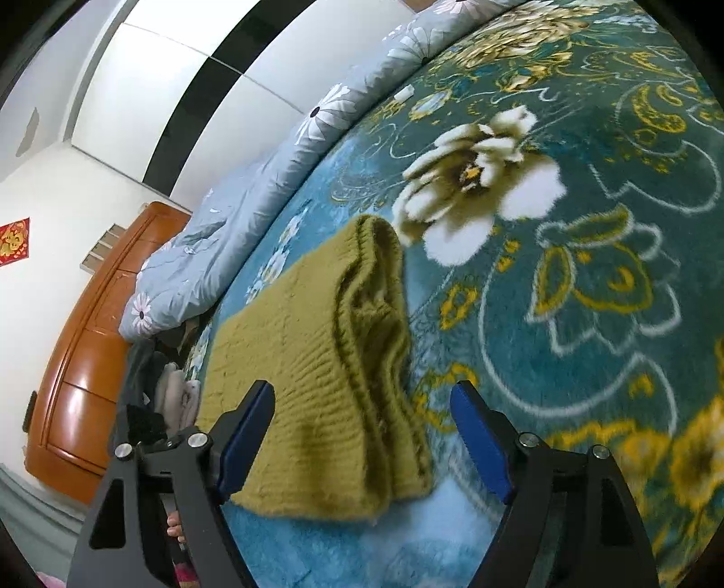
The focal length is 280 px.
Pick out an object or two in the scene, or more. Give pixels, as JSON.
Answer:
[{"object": "wooden headboard", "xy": [91, 353]}]

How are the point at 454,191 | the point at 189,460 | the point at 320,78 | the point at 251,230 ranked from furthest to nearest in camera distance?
the point at 320,78 → the point at 251,230 → the point at 454,191 → the point at 189,460

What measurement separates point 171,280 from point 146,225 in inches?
33.96

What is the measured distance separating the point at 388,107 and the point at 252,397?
52.0 cm

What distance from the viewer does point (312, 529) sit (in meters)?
0.156

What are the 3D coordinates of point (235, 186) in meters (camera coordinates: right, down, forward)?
(-0.626, -0.625, 1.187)

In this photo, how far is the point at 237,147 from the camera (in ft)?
4.978

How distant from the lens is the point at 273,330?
21.4 cm

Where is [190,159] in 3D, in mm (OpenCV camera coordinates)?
(-1214, -1080, 1490)

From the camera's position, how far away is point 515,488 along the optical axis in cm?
5.5

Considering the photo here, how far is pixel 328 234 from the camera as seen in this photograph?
13.32 inches

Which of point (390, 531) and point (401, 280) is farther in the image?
point (401, 280)

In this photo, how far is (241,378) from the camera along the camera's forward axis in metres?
0.226

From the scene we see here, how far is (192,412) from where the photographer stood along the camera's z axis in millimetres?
539

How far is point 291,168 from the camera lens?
56.2cm

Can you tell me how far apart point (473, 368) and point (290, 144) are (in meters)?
0.702

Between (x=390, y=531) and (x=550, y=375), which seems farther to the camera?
(x=390, y=531)

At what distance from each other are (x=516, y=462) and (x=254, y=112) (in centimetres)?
200.3
